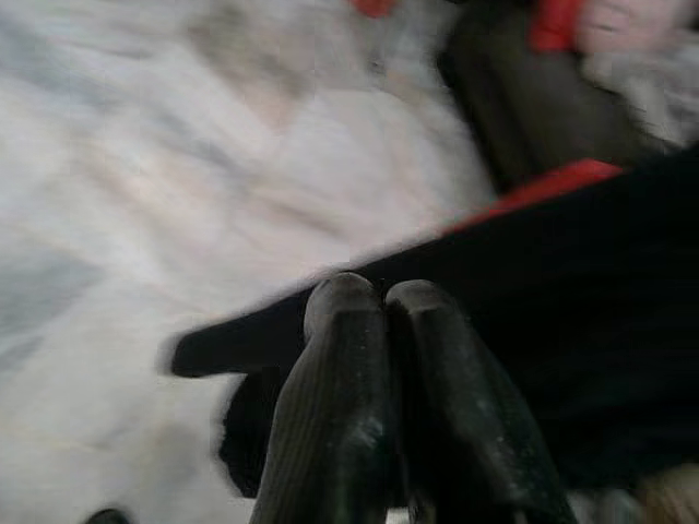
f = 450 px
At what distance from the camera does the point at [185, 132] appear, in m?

0.868

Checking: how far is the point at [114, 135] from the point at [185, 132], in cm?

12.8

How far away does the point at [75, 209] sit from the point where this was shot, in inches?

29.0

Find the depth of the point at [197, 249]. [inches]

31.5

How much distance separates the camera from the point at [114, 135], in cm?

79.3

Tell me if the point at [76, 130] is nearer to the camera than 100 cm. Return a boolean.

True

